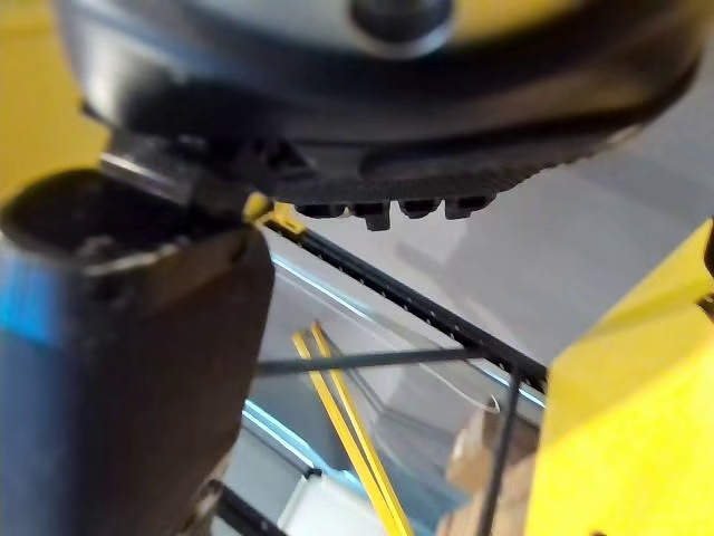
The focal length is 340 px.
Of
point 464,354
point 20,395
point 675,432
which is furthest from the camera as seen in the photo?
point 464,354

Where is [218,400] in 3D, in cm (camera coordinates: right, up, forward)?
(-2.7, -2.3, 6.2)

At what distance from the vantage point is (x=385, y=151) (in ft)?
0.193

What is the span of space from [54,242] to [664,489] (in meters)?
0.426

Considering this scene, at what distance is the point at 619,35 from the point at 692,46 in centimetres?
1.9

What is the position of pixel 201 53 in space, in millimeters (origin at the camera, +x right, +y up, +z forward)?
(-21, 28, 43)

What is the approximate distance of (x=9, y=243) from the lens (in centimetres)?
3.6

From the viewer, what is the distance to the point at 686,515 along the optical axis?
0.252m

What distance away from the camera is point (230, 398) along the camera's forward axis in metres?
0.064

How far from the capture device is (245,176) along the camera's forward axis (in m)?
0.058

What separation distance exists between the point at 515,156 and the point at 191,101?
53 millimetres

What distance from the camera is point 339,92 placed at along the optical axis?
47mm

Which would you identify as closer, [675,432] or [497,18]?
[497,18]

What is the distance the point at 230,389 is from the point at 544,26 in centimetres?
7.5

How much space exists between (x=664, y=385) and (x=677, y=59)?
428 mm

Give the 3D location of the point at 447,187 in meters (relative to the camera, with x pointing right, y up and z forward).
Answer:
(0.019, 0.020, 0.076)

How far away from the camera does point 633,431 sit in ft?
1.166

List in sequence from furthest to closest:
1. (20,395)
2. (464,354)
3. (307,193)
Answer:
(464,354), (307,193), (20,395)

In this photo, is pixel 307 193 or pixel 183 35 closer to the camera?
pixel 183 35

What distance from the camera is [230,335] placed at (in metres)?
0.060

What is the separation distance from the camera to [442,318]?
2.353 feet

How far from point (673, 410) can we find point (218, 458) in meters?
0.427

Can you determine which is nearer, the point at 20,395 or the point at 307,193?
the point at 20,395
